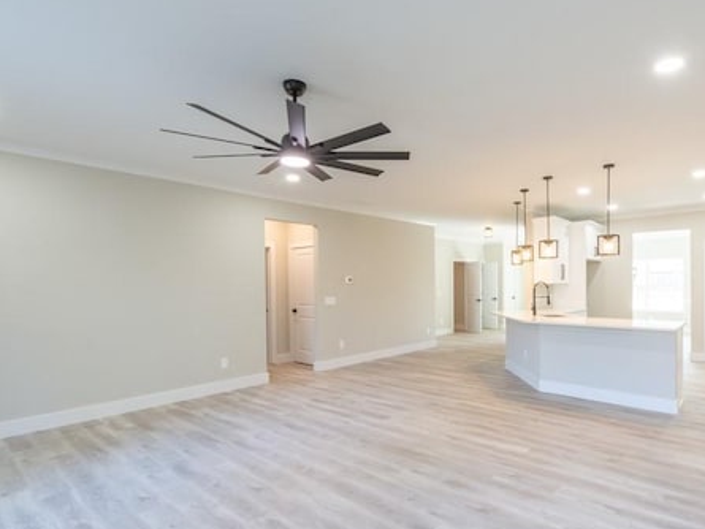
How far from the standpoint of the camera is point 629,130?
349 cm

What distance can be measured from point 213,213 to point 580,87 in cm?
464

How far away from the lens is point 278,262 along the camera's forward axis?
8.04 meters

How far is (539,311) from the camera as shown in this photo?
7.48 metres

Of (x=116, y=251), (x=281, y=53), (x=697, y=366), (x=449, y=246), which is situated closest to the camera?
(x=281, y=53)

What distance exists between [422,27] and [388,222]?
6.05m

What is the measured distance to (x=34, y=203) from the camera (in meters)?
4.77

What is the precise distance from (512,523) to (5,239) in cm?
508

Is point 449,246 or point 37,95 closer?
point 37,95

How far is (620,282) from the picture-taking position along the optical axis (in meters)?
7.92

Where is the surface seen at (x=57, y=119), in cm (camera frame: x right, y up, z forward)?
(-236, 117, 392)

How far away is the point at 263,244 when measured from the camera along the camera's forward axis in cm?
641

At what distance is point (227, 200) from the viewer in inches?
241

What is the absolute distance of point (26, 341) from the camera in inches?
182

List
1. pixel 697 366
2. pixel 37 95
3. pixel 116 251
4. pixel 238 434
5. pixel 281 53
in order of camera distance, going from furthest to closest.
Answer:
pixel 697 366, pixel 116 251, pixel 238 434, pixel 37 95, pixel 281 53

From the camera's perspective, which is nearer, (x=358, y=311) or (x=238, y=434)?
(x=238, y=434)

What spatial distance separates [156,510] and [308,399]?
2.58 metres

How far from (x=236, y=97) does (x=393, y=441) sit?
10.1 ft

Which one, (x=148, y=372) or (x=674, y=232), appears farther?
(x=674, y=232)

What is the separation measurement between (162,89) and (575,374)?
5.00 m

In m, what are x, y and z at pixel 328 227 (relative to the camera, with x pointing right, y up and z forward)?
(-0.34, 0.60, 7.26)

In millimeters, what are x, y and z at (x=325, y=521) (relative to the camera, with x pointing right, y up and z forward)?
(-150, -1567, 2580)

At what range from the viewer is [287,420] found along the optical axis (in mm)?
4571
